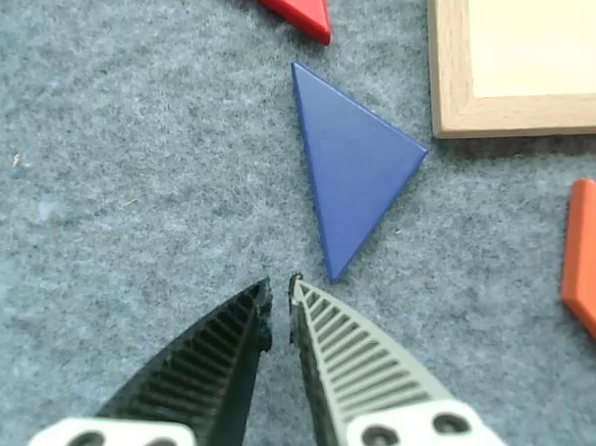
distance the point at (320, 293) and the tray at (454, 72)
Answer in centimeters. 7.3
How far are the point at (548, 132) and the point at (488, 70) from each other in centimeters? 2.5
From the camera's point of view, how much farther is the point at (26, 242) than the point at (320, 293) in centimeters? 2.1
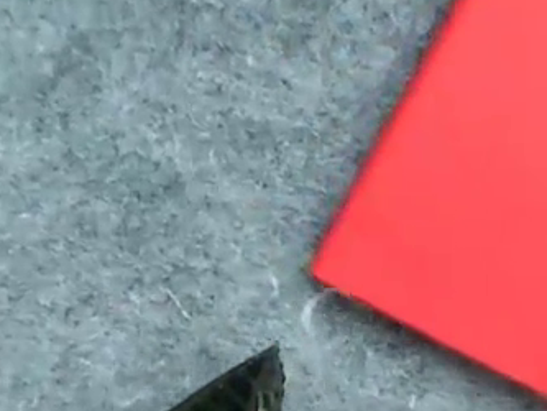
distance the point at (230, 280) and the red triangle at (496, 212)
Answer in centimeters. 4.8
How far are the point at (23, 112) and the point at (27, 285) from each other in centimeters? 3.1
